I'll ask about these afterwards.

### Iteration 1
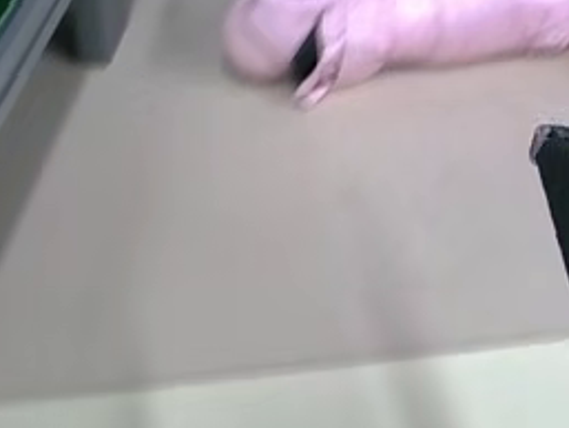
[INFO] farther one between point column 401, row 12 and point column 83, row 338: point column 401, row 12
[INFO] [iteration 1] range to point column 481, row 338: 28.1cm

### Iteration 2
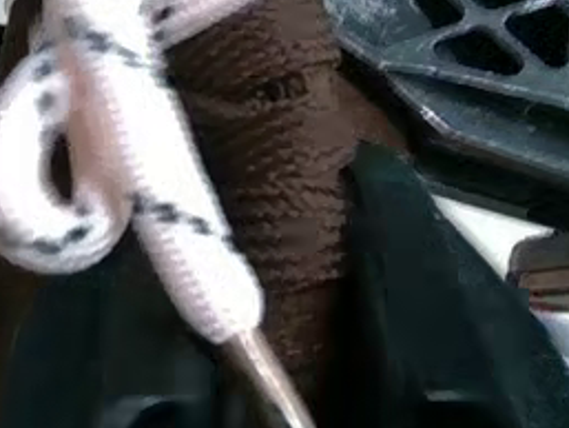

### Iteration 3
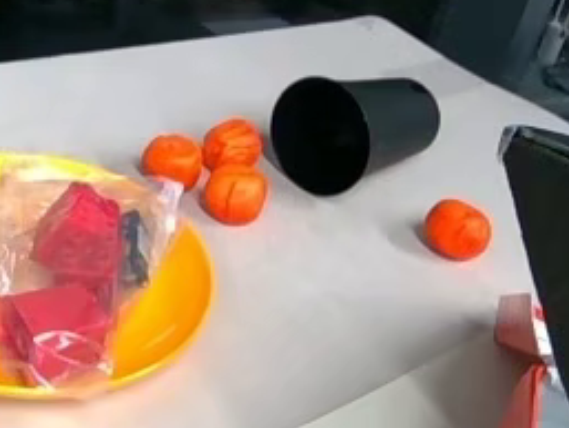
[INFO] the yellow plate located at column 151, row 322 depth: 46.0cm
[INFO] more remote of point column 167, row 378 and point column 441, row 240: point column 441, row 240
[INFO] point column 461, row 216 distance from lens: 59.5cm

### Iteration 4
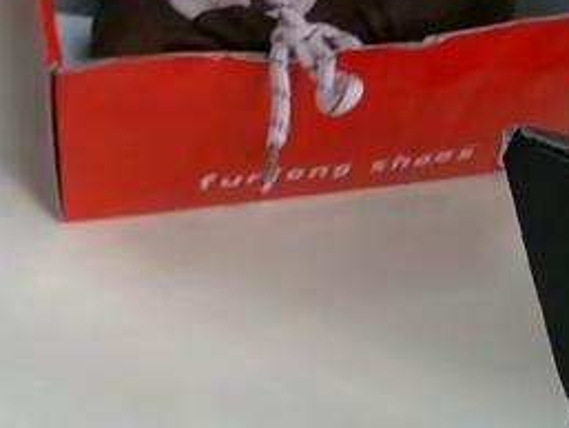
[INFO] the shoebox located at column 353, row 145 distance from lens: 31.1cm

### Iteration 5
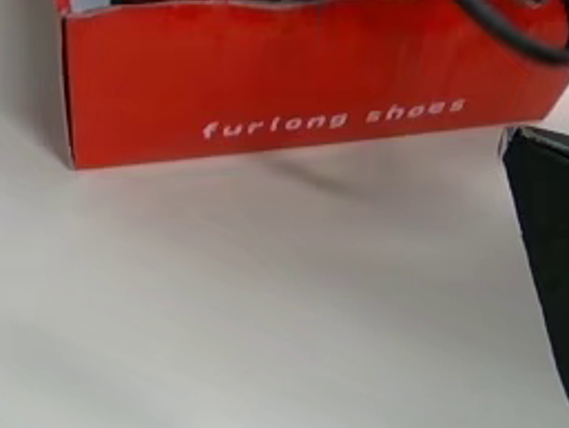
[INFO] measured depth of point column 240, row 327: 30.1cm
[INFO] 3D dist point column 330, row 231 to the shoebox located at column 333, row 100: 4.8cm
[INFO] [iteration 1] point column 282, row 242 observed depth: 30.8cm
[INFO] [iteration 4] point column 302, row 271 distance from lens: 31.5cm
